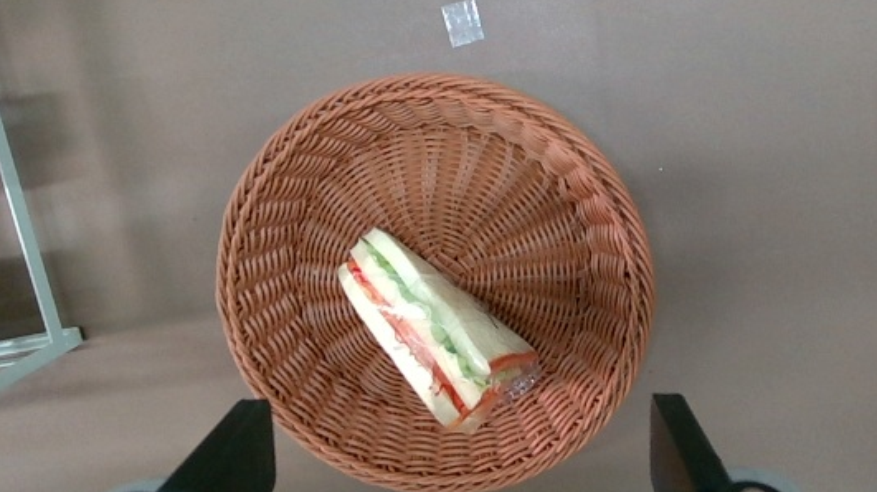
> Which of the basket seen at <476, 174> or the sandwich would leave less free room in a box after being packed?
The basket
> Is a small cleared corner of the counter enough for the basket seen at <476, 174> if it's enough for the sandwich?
No
